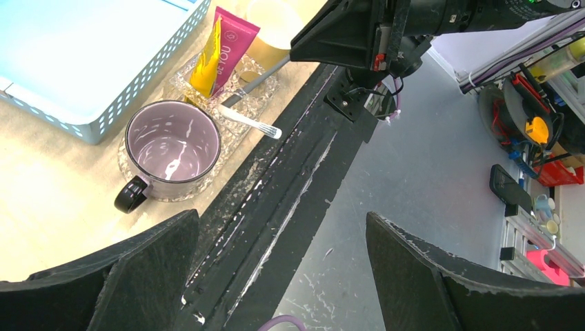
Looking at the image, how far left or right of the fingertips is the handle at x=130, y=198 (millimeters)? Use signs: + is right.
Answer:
-144
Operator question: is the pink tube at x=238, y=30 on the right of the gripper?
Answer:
no
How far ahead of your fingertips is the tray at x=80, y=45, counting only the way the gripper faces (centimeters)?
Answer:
27.3
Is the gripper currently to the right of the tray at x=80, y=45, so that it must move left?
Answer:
yes
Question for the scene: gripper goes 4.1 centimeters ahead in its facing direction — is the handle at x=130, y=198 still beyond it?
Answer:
yes
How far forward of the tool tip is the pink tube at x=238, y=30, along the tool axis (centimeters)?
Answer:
22.4
